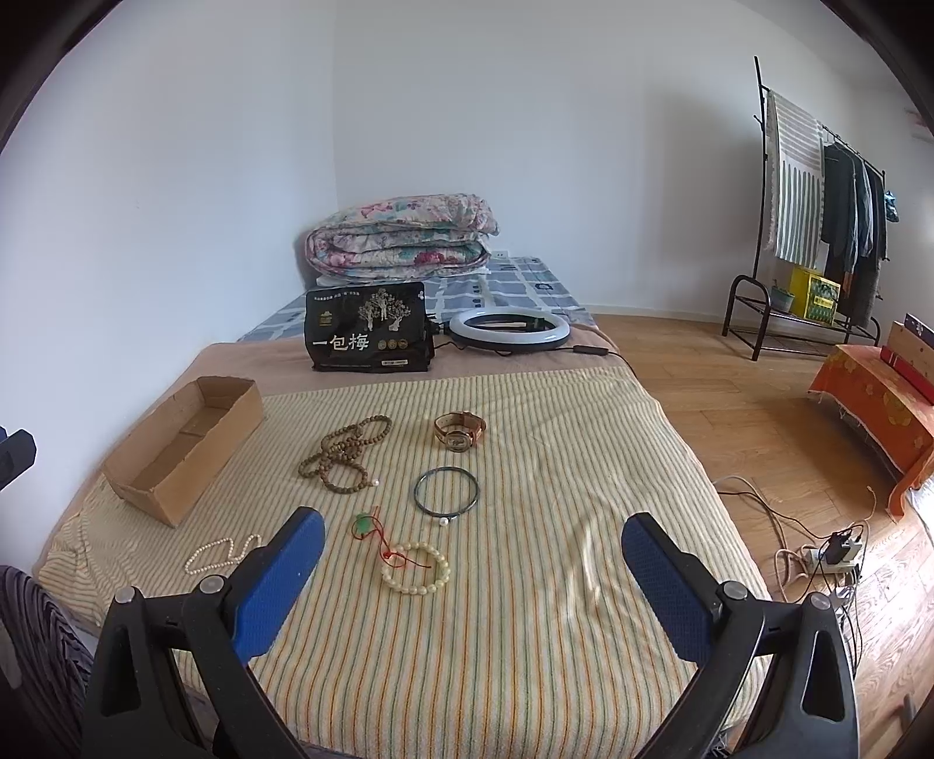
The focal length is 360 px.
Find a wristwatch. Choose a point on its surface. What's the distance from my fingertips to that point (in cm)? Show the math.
Where the fingertips would meet: at (472, 504), depth ≈ 12.9 cm
Wristwatch: at (460, 434), depth ≈ 42.6 cm
Forward = object depth - fingertip depth = 42.6 - 12.9 = 29.7 cm
Right of the fingertips ≈ -1.2 cm
Down from the fingertips ≈ -0.3 cm
Straight-line distance = sqrt(forward^2 + right^2 + down^2) = sqrt(29.7^2 + (-1.2)^2 + (-0.3)^2) = 29.7 cm
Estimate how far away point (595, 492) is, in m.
0.364
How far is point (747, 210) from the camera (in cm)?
141.9
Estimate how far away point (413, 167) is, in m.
1.466
